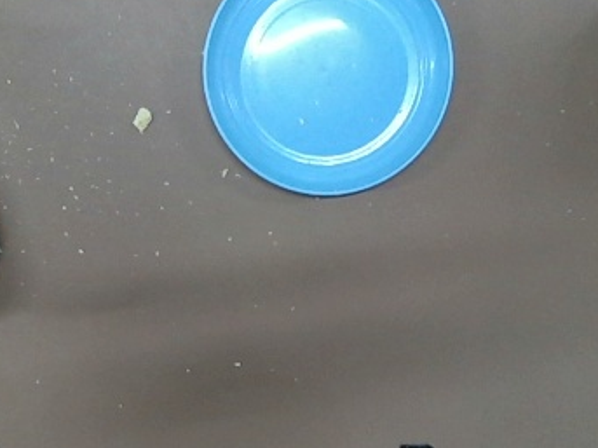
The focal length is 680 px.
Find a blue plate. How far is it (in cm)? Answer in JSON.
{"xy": [330, 44], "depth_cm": 54.3}
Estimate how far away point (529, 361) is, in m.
0.590
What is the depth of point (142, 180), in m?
0.566
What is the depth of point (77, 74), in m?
0.553
